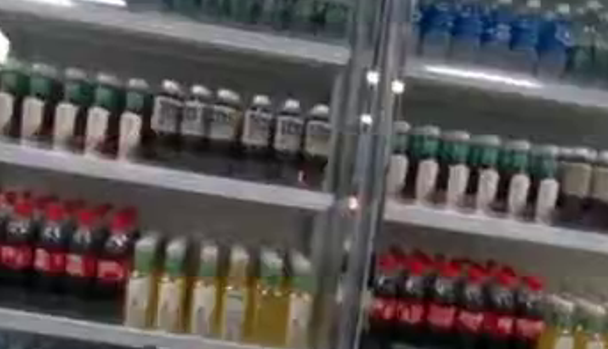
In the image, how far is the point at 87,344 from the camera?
1.42 meters

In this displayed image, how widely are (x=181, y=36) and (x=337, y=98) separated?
39.9cm

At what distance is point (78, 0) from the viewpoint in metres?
1.33

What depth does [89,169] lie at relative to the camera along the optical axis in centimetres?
126.6

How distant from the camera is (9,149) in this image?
48.70 inches

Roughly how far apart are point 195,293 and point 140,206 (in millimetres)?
372

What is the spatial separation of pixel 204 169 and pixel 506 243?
2.904 feet

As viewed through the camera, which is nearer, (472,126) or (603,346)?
(603,346)

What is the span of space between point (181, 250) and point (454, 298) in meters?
0.64

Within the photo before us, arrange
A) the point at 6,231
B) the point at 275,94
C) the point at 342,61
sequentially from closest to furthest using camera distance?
1. the point at 6,231
2. the point at 342,61
3. the point at 275,94

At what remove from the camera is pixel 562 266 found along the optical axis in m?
1.76

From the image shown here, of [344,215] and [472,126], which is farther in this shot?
[472,126]

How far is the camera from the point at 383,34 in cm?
129.2

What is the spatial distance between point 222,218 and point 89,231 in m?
0.40

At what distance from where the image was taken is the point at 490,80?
1457 mm

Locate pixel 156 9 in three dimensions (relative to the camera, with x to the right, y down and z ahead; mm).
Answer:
(-353, -391, 1390)

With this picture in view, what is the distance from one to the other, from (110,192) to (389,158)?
2.435 ft

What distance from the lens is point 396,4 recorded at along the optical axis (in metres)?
1.32

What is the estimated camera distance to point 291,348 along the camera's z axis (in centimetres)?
129.7

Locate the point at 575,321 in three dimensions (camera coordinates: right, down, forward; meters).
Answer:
(0.644, 0.354, 1.447)

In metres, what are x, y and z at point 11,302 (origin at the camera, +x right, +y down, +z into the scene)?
(-0.637, 0.277, 1.199)

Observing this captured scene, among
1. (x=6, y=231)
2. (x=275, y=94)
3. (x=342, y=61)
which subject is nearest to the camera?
(x=6, y=231)
